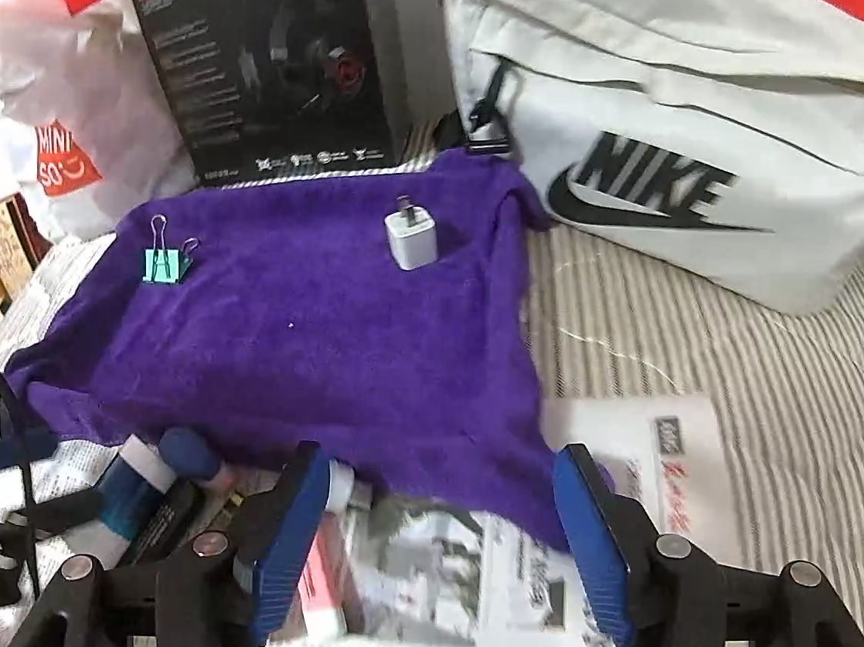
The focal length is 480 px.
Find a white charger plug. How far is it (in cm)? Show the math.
Location: (411, 242)
Endpoints: (402, 196), (420, 267)
Apparent span = sqrt((420 - 402)**2 + (267 - 196)**2) = 73 px
Physical span ~ 4.7 cm
Distance from the camera = focal length * physical span / apparent span = 480 * 4.7 / 73 = 30.9 cm
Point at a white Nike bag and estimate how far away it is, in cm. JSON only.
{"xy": [703, 138], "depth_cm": 21.3}
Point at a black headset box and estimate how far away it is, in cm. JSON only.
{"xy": [278, 53], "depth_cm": 32.1}
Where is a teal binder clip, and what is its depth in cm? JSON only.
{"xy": [166, 265], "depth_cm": 32.5}
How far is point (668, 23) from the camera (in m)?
0.222
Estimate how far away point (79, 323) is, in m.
0.281
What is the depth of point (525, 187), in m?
0.295
